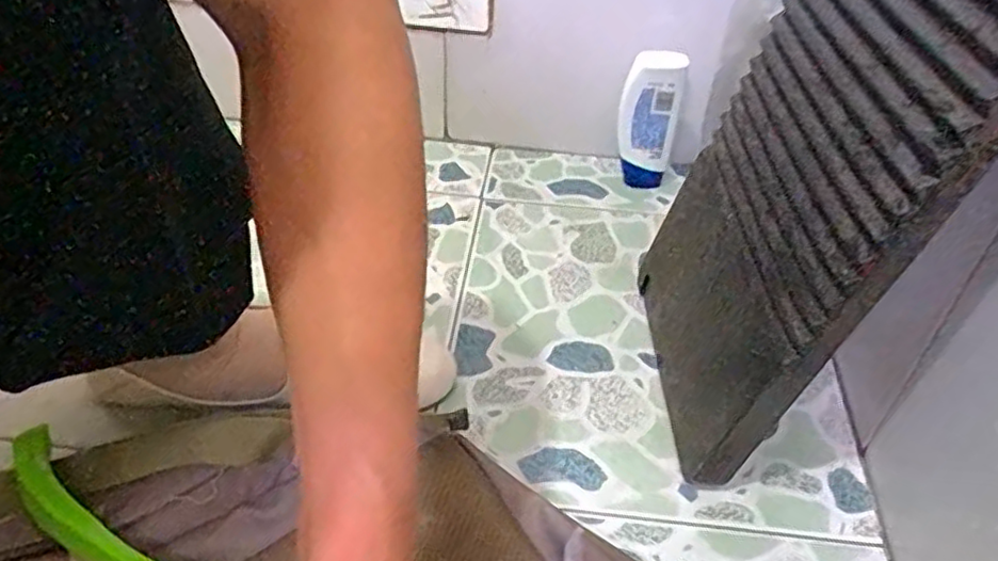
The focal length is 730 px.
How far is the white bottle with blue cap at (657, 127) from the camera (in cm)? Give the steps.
Edges: (661, 50), (633, 188)
Actual span ≈ 12.3 cm
Apparent span = sqrt((661 - 633)^2 + (188 - 50)^2) = 141 px
Distance = focal length * actual span / apparent span = 730 * 12.3 / 141 = 63.7 cm
